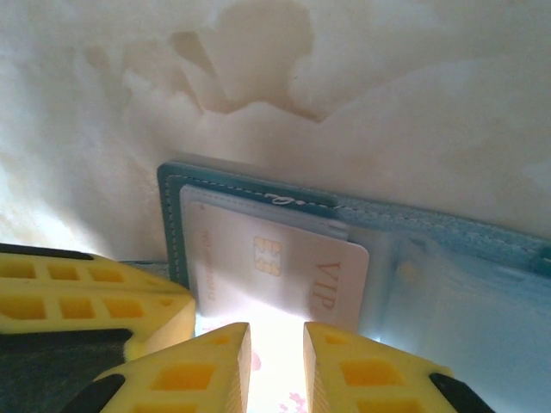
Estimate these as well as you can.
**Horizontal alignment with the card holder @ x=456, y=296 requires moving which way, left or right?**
right

